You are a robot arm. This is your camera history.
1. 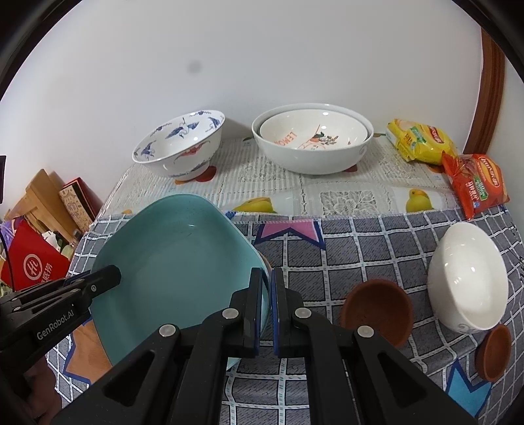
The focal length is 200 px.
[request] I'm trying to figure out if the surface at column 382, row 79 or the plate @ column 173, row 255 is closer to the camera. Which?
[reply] the plate @ column 173, row 255
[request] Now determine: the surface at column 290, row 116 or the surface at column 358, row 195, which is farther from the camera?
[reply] the surface at column 290, row 116
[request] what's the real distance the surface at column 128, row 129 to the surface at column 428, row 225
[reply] 64 centimeters
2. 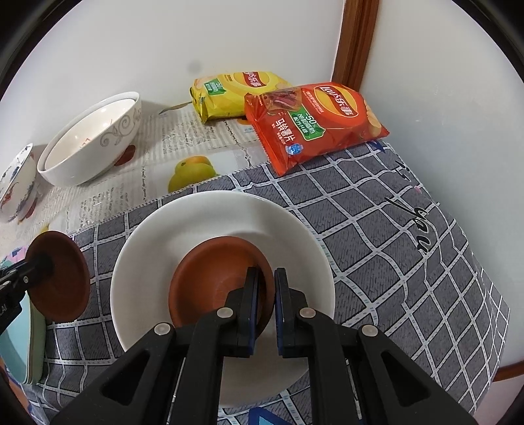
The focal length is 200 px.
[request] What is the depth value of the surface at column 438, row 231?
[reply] 17 centimeters
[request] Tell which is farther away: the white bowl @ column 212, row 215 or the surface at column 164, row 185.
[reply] the surface at column 164, row 185
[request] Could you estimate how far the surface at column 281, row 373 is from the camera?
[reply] 8 centimeters
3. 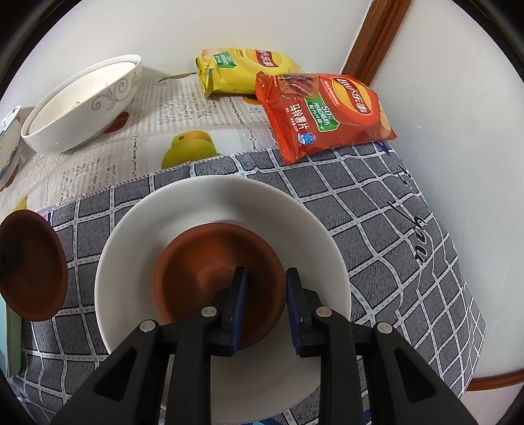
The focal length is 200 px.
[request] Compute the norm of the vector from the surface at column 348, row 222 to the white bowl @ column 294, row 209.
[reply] 9 centimeters
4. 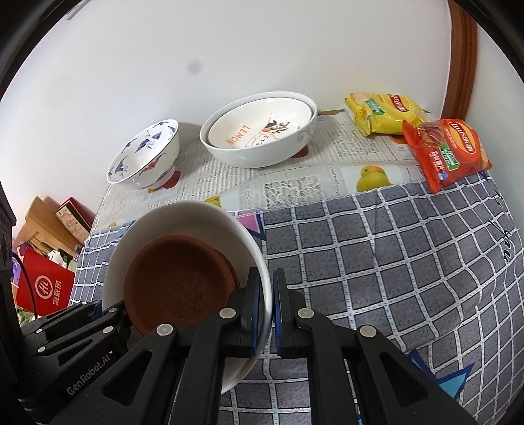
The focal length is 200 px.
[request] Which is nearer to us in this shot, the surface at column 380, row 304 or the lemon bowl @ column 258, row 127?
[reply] the surface at column 380, row 304
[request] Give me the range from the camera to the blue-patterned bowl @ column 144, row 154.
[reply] 39 centimeters
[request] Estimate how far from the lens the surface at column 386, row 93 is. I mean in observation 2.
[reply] 32 centimeters
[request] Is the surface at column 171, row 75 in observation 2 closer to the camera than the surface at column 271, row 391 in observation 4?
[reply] nope
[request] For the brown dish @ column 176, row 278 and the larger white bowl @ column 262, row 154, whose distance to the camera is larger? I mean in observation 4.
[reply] the larger white bowl
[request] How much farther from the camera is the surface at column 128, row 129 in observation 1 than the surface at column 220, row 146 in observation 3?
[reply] 19 centimeters
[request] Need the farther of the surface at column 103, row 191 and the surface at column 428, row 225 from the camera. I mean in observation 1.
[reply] the surface at column 103, row 191
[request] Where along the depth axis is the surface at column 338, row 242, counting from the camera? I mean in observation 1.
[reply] 22 centimeters
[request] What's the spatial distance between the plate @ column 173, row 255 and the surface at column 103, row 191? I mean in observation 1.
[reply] 62 centimeters
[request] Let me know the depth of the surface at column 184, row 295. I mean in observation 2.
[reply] 10 centimeters
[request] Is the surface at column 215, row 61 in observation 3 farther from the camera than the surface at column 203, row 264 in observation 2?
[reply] yep
